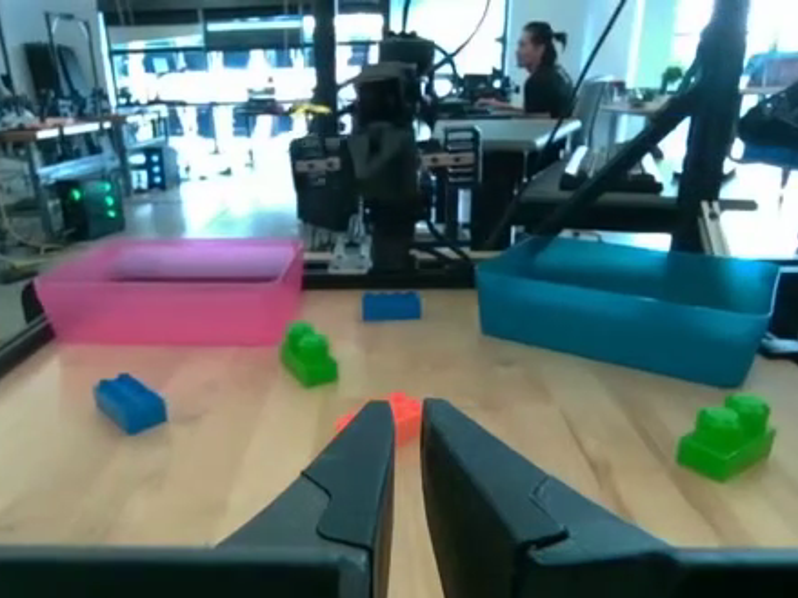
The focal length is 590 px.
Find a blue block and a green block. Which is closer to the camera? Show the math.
Blue block: at (131, 402), depth ≈ 44.7 cm
Green block: at (304, 353), depth ≈ 50.3 cm
Compare the depths: 44.7 < 50.3
Closer: blue block
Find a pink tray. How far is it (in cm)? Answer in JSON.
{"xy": [148, 291], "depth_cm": 57.2}
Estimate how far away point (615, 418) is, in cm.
44.5
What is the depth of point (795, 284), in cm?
71.4
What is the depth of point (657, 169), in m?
0.82
